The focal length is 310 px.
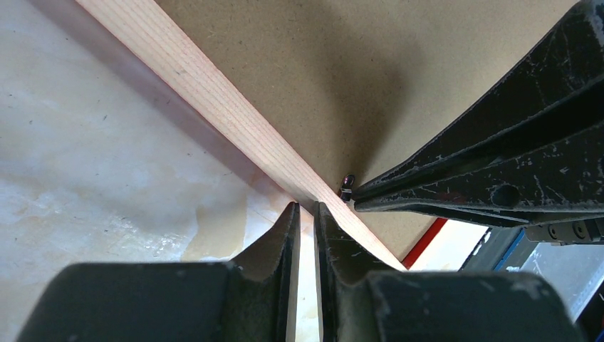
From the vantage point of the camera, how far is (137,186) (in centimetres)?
12.5

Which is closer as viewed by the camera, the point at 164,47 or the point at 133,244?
the point at 164,47

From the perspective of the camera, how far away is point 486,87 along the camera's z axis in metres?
0.203

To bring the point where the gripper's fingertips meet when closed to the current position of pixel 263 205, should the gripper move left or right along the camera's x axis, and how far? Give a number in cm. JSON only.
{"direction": "left", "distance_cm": 2.3}

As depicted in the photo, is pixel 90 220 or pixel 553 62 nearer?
pixel 553 62

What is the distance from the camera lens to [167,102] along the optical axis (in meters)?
0.121

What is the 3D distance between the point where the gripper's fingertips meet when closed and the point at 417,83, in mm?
94

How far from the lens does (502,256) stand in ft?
1.107

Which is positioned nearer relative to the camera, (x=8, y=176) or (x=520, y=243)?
(x=8, y=176)

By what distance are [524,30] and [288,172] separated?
0.636ft

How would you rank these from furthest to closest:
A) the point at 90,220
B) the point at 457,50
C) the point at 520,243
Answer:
the point at 520,243 → the point at 457,50 → the point at 90,220

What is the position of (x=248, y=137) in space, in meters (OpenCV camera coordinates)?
(-0.023, -0.013, 0.122)

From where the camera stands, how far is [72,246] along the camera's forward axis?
120mm

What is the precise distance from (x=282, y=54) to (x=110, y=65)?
0.207ft

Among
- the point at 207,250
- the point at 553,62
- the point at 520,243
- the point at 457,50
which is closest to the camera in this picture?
the point at 553,62

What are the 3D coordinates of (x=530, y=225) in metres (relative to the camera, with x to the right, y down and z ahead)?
(0.097, 0.024, 0.132)

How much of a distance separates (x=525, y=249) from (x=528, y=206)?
0.330m

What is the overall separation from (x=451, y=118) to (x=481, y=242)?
0.170 meters

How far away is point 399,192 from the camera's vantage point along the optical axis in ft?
0.463

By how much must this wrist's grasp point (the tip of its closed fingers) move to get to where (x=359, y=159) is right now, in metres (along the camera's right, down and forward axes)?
(0.028, -0.025, 0.019)

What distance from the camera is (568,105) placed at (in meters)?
0.085

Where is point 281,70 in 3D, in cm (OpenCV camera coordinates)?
(-1.1, -4.2, 12.9)

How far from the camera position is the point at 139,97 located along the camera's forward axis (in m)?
0.115

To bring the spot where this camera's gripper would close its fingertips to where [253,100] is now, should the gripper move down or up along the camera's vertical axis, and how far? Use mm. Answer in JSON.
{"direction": "up", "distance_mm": 48}

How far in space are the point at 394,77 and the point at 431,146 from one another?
5.1cm

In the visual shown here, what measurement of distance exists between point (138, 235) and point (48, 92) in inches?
2.50

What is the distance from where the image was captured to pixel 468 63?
185 millimetres
